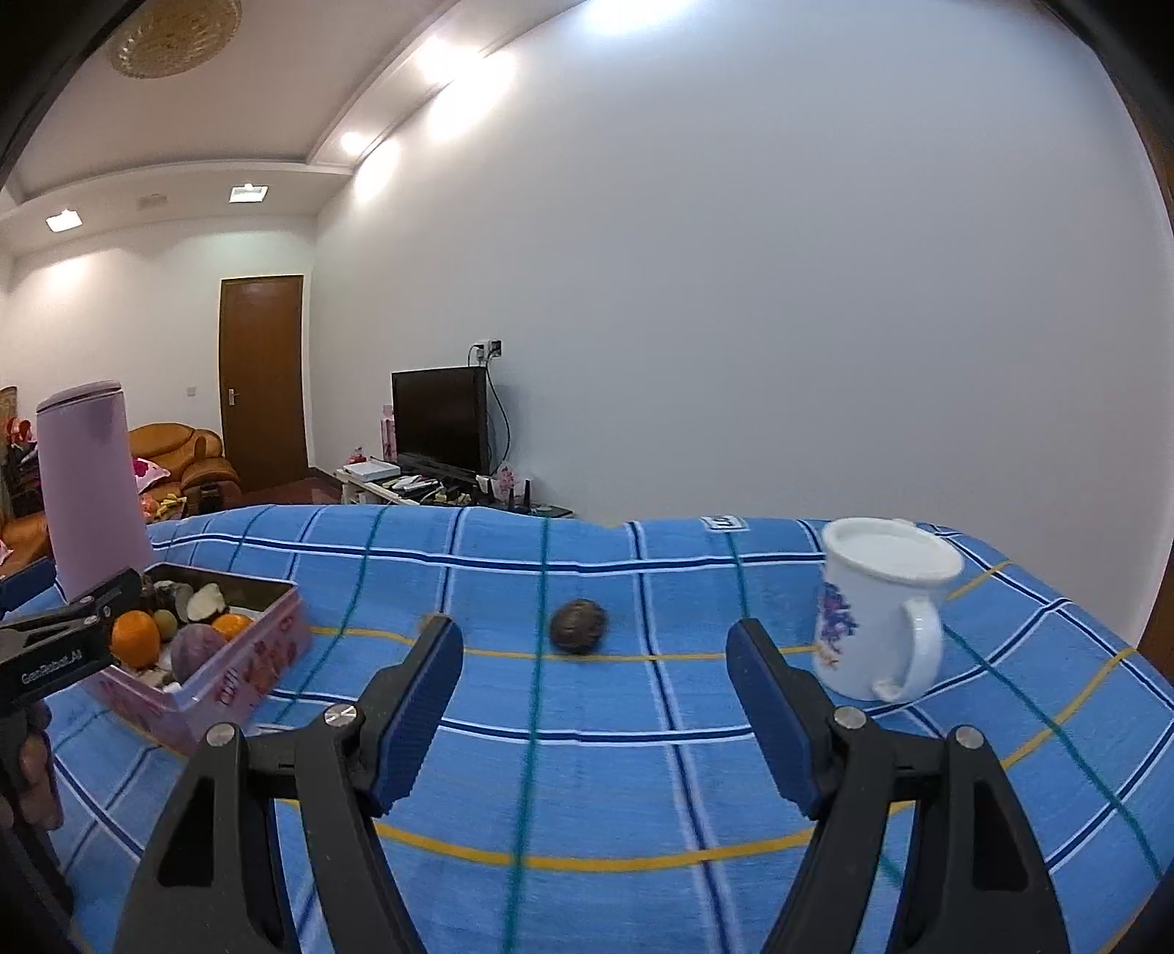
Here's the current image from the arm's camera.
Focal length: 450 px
> If a marble started at the white printed mug at [877, 617] and rolled straight toward the right edge of the photo, would it cross the photo's centre line?
no
> If the white printed mug at [877, 617] were knocked straight sideways toward the closer of the photo's left and right edges, which edge would it head for, left or right?
right
